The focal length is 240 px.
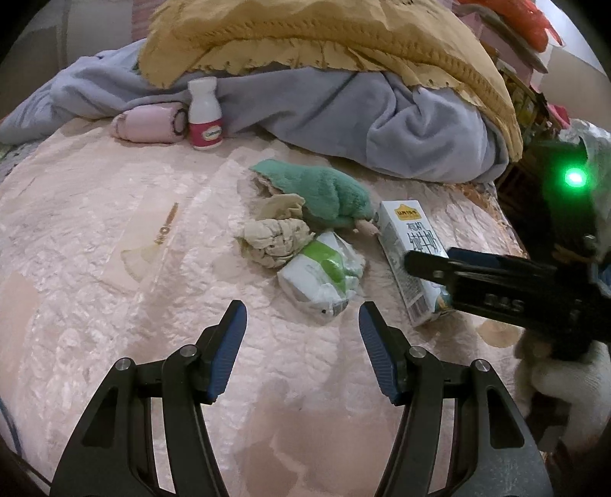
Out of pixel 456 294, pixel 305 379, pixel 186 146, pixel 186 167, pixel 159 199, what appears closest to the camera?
pixel 456 294

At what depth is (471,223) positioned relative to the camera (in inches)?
10.06

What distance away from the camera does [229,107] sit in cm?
28.0

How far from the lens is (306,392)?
14.0 centimetres

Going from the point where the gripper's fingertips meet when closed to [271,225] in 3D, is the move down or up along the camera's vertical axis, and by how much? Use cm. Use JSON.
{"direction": "up", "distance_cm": 5.4}

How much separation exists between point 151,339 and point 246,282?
89mm

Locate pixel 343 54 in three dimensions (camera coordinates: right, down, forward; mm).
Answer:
(53, -251, 223)

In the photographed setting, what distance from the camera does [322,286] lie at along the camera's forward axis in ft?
0.587

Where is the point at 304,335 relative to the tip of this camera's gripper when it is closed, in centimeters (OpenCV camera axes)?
(0.2, 2.9, 3.8)

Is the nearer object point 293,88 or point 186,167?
point 293,88

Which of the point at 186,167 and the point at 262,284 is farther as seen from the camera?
the point at 186,167

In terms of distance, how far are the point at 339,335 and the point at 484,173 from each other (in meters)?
0.342

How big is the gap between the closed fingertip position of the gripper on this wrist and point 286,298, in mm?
56

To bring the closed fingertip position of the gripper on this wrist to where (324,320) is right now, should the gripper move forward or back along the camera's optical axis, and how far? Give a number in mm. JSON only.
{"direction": "forward", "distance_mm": 48}

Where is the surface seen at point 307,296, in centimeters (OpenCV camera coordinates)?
(0.4, 3.4, 17.3)

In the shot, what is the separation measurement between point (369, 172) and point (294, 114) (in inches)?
4.95

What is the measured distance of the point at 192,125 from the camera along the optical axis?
275 mm

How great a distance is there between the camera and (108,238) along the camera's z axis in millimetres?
183

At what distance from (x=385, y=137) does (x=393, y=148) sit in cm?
1.4

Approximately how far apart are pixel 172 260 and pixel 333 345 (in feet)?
0.466

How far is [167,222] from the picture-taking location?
8.29 inches

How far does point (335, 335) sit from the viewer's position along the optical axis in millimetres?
172

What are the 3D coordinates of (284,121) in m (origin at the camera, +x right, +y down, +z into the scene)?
(-0.023, -0.167, 0.275)

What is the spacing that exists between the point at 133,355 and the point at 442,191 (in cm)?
39.1

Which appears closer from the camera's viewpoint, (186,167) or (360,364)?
(360,364)

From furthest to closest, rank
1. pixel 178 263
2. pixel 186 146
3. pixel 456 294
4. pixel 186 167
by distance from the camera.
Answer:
pixel 186 146
pixel 186 167
pixel 178 263
pixel 456 294

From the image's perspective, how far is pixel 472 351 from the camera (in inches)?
6.36
